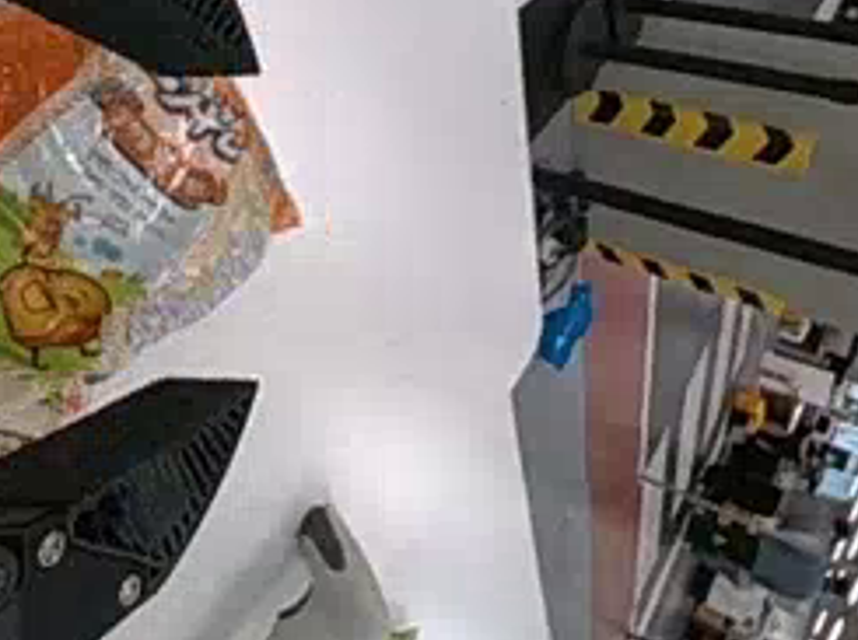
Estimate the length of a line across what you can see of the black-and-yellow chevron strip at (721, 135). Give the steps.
True size ≈ 77.5 cm
Edge pixels: (575, 103), (811, 156)
Apparent size = √((811 − 575)² + (156 − 103)²) = 242 px
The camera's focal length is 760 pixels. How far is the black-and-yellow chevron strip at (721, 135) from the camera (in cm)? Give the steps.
Distance = focal length × true size / apparent size = 760 × 77.5 / 242 = 243.4 cm
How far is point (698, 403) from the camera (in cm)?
710.2
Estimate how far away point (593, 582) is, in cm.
522.1
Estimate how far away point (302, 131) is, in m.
0.419
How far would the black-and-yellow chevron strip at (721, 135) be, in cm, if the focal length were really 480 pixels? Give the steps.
Distance = focal length × true size / apparent size = 480 × 77.5 / 242 = 153.7 cm
